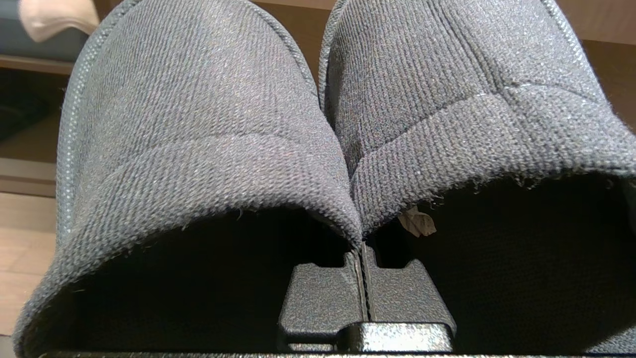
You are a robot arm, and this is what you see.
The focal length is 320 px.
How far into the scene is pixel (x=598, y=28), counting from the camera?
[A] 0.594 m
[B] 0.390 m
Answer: A
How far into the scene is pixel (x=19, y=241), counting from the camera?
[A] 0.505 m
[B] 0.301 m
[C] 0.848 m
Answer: C
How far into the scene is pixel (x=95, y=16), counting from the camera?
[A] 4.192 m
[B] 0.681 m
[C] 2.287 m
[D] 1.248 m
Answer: B
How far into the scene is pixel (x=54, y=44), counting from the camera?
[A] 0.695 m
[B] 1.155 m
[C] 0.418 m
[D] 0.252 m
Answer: A
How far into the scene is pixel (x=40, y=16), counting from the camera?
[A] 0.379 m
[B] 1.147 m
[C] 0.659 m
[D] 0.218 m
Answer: C
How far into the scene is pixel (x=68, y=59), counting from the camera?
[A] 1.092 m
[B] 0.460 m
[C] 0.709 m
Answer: C
